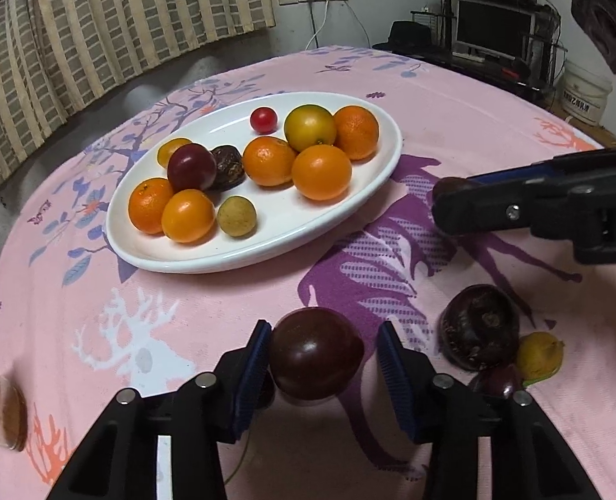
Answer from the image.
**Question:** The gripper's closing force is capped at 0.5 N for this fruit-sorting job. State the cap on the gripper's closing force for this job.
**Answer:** The closing force is capped at 0.5 N.

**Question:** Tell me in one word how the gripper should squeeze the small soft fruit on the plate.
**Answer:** Gently

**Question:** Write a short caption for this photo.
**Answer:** Robot gripper reaching for fruit on a table

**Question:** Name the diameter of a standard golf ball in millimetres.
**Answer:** About 43 mm

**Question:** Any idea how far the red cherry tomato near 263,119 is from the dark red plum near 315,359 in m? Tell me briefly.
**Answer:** Approximately 0.252 metres.

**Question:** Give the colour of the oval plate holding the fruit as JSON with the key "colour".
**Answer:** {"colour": "white"}

